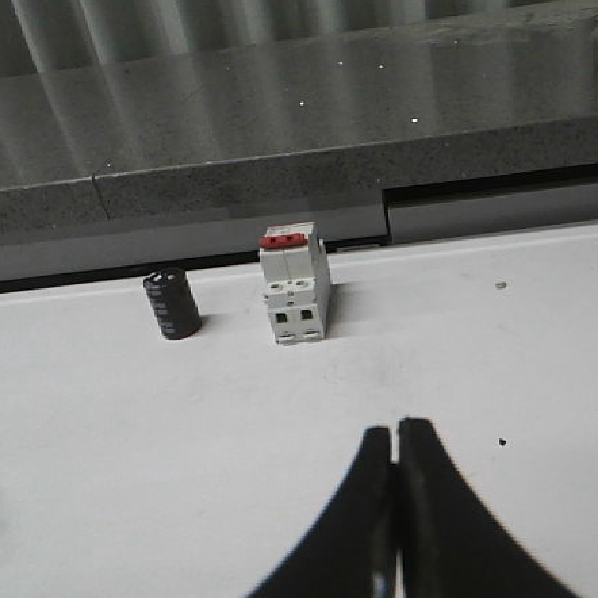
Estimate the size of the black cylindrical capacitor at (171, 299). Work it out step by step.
Real size ≈ 5.3 cm
Edges: (161, 270), (184, 337)
Size in pixels = √((184 - 161)² + (337 - 270)²) = 71 px
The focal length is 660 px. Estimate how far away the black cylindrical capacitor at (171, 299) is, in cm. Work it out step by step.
Distance = focal length × real size / size in pixels = 660 × 5.3 / 71 = 49.3 cm
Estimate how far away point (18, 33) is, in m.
1.085
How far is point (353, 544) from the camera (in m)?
0.076
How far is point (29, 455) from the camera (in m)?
0.404
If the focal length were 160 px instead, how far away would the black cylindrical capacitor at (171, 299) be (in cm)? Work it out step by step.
Distance = focal length × real size / size in pixels = 160 × 5.3 / 71 = 11.9 cm
